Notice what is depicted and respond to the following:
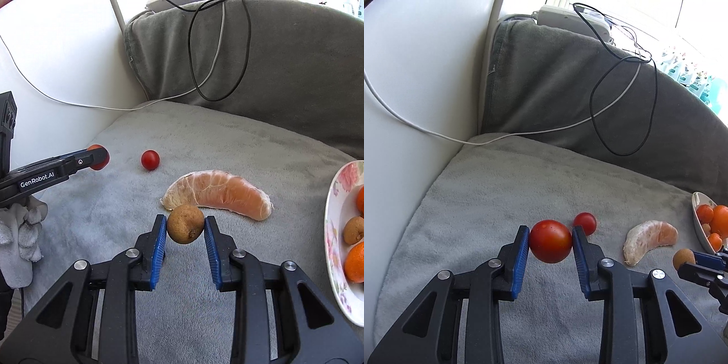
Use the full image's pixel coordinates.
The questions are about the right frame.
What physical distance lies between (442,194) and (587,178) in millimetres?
195

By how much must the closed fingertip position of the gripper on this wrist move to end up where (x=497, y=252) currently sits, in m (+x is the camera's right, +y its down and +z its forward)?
(-0.049, 0.027, 0.015)

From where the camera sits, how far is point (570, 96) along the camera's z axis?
0.24 metres

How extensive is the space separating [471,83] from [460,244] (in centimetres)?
22.0

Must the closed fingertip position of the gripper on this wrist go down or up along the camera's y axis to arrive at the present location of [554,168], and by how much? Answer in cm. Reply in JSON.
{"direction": "up", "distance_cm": 5.7}

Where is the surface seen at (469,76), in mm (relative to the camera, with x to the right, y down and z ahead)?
(-111, -152, 195)

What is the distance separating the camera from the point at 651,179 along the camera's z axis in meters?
0.29

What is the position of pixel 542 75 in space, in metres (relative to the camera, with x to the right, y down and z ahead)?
(-0.006, -0.159, 0.222)

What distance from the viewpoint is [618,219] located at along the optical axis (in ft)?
0.67

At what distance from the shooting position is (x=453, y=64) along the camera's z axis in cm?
14.8

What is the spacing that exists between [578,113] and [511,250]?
240mm

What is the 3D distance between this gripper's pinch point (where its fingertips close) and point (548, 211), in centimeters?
6.3

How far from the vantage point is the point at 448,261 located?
0.404ft

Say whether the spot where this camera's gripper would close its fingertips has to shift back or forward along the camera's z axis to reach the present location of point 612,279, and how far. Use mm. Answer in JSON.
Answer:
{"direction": "back", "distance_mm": 66}

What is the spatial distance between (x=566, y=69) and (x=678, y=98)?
0.20 meters

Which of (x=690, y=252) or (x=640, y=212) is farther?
(x=640, y=212)

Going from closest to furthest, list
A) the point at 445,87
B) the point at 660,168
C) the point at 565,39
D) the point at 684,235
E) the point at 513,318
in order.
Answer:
the point at 513,318
the point at 445,87
the point at 565,39
the point at 684,235
the point at 660,168

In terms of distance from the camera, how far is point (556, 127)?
0.29m

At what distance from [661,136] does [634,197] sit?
0.14 m

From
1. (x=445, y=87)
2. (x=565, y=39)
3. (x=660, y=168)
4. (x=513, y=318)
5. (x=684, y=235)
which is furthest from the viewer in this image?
(x=660, y=168)

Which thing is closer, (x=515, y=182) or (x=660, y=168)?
(x=515, y=182)

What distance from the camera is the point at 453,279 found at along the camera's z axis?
0.07 metres

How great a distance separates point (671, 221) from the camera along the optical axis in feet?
0.73

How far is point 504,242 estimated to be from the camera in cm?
15.4

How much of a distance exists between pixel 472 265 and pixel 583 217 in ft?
0.39

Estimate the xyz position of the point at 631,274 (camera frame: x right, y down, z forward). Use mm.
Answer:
(42, 46, 69)
